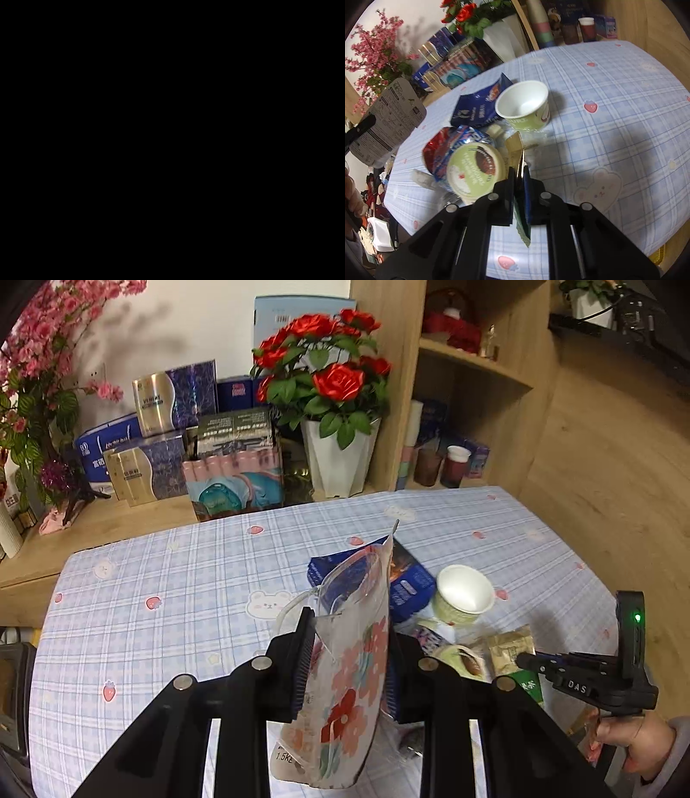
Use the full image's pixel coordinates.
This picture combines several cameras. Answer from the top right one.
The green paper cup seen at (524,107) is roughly 0.085 metres across.
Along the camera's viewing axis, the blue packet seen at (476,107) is 0.301 metres out.
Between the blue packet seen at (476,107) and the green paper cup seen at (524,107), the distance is 0.125 metres.
